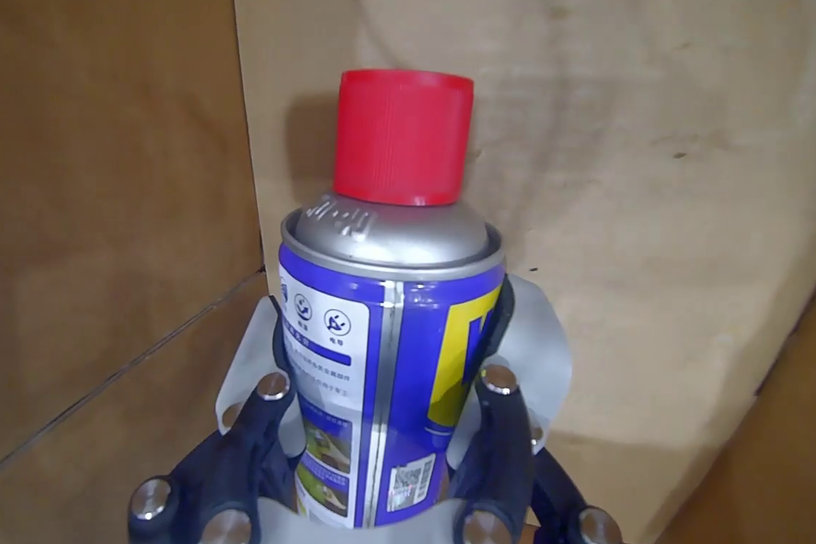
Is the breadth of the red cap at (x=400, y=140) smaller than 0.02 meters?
no
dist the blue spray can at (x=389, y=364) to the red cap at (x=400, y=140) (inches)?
~2.1 inches
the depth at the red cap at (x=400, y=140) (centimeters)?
~7.8 centimeters
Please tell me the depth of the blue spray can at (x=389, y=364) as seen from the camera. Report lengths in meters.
~0.085 meters
